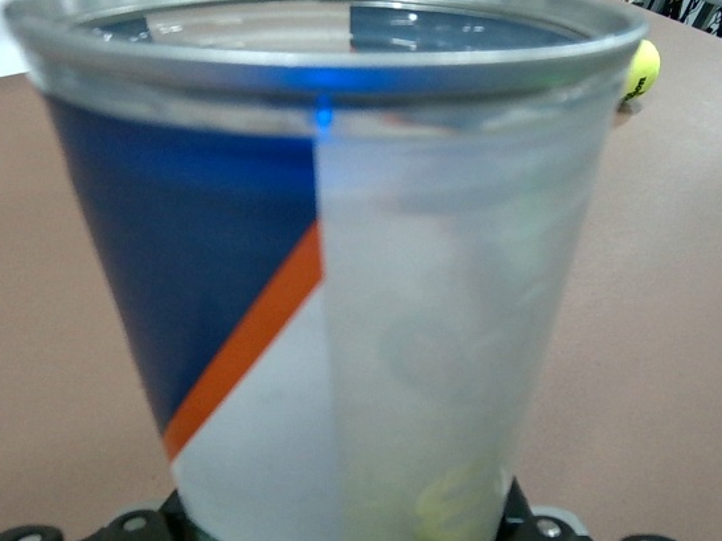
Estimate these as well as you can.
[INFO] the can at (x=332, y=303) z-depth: 0.080 m.
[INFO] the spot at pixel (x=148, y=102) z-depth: 0.075 m.
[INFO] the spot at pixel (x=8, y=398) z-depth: 0.247 m.
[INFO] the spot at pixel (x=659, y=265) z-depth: 0.381 m.
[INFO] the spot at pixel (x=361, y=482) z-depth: 0.095 m.
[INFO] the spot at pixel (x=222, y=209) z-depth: 0.077 m.
